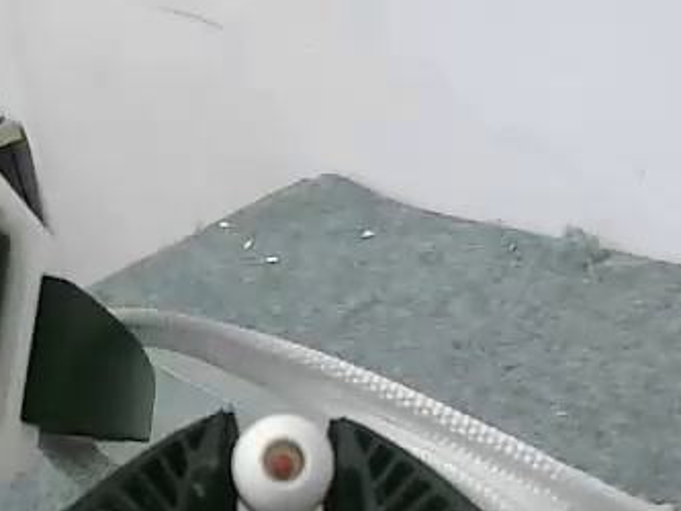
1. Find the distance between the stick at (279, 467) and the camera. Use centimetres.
Roughly 12.2 cm.
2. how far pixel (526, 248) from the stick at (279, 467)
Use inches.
Roughly 16.7 in in a straight line.
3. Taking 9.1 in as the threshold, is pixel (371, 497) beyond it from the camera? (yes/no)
No
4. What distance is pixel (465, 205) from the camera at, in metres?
Its depth is about 0.603 m.
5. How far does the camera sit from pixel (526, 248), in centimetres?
Maybe 52.9 cm.
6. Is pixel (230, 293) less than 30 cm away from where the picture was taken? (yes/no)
No
